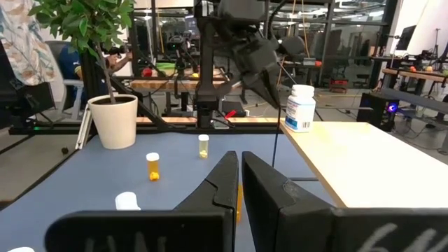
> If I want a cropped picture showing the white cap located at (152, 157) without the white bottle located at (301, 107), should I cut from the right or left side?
right
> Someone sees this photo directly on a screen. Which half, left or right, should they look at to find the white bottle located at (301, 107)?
right
